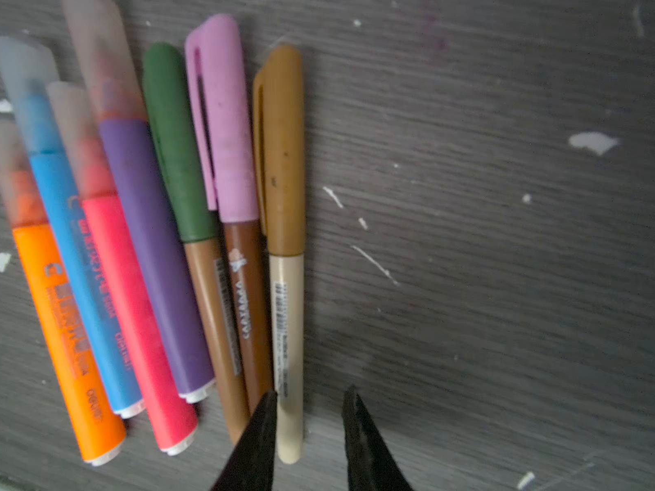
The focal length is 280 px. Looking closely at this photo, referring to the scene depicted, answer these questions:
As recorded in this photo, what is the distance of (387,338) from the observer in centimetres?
10.4

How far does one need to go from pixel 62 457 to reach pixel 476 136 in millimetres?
229

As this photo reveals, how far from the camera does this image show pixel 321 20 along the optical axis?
0.088 m

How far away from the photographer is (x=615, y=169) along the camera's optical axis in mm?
88

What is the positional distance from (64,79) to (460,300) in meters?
0.166

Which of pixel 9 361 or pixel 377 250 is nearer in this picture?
pixel 377 250

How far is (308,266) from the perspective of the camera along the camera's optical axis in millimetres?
103

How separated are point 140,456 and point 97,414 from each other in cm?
3.2

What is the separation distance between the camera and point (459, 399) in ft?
0.344

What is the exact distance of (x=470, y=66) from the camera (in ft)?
0.283

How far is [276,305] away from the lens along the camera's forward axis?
9.5 centimetres

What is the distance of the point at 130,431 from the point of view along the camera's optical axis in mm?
124

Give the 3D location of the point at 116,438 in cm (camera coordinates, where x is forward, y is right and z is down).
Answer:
(11.6, -9.3, 8.0)

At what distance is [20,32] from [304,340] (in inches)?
6.07

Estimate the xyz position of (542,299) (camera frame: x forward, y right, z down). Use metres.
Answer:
(0.096, 0.072, 0.017)

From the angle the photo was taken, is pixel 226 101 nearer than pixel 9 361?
Yes

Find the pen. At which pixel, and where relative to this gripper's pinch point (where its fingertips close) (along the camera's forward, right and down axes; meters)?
(287, 340), offset (0.004, -0.008, -0.019)

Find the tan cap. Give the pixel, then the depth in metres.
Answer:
[285,148], 0.085 metres
